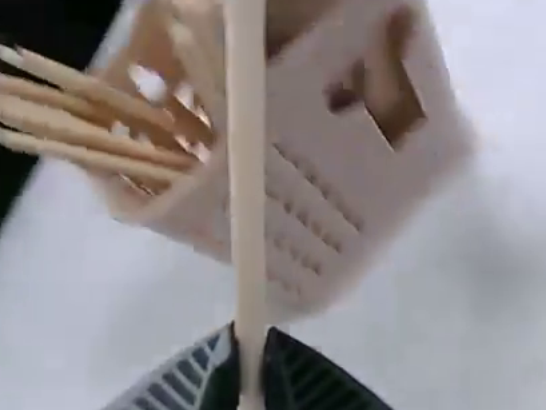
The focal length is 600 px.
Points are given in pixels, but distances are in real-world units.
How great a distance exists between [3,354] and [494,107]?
37.0 centimetres

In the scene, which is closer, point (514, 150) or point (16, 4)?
point (514, 150)

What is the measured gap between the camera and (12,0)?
0.66m

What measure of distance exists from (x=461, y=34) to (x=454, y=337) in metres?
0.17

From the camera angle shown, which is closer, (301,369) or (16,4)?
(301,369)

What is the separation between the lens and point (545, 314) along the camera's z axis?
28.1 centimetres

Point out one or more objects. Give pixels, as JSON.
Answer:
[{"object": "basket", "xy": [359, 174]}]

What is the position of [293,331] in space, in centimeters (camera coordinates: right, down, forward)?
(1.1, 7.2, 33.7)

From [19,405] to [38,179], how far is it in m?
0.17

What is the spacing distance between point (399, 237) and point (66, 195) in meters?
0.26

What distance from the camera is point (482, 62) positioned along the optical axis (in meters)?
0.33

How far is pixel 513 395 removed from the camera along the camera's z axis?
0.906 ft

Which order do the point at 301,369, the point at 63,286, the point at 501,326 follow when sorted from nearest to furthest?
the point at 301,369 < the point at 501,326 < the point at 63,286

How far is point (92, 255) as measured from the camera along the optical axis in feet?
1.39

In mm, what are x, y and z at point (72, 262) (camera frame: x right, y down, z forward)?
(-143, 41, 431)

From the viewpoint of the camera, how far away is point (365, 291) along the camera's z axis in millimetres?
324

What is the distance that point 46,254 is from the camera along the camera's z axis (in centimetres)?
44.6

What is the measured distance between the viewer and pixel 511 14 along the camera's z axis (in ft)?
1.10
